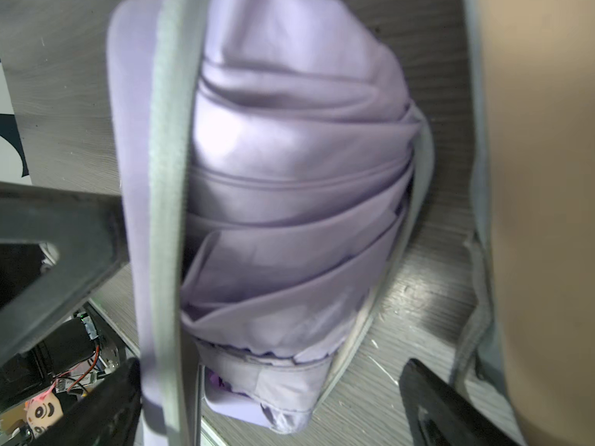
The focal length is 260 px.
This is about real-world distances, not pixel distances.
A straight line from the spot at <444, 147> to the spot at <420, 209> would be 0.022 meters long.
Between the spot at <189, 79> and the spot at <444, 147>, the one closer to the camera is the spot at <189, 79>.
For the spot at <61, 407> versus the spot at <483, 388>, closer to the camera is the spot at <483, 388>.
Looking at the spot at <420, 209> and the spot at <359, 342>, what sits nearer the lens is the spot at <420, 209>.
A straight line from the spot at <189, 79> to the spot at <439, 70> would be 0.083 meters long.
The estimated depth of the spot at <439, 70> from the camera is 0.090 meters.
